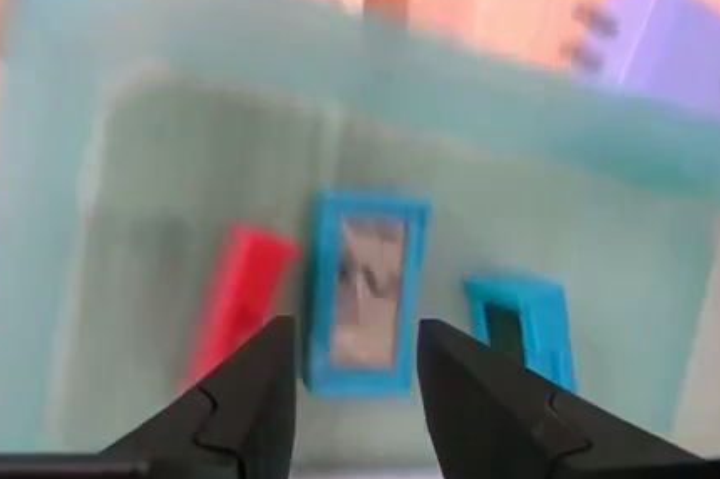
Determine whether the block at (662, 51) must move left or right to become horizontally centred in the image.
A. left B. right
A
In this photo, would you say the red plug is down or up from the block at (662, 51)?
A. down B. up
A
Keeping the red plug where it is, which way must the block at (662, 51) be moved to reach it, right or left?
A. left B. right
A
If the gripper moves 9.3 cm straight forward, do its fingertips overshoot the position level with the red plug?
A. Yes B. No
A
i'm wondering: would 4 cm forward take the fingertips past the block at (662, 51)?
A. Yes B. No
B
